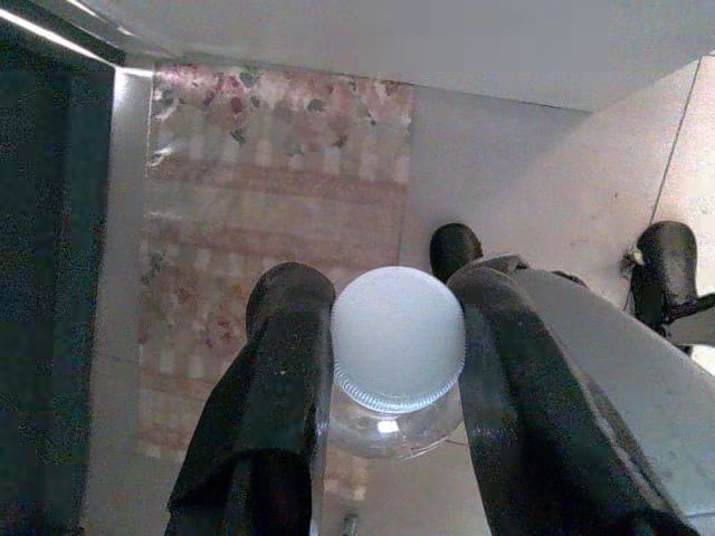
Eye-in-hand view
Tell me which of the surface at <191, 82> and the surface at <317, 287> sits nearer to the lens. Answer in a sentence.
The surface at <317, 287> is nearer.

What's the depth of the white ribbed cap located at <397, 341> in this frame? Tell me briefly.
8.7 centimetres from the camera.

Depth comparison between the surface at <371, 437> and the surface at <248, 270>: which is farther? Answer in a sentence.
It's the surface at <248, 270>.

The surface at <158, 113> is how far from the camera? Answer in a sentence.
It's 66.4 centimetres away.

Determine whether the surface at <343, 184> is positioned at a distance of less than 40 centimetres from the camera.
no

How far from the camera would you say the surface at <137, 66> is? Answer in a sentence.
The surface at <137, 66> sits about 65.6 centimetres away.

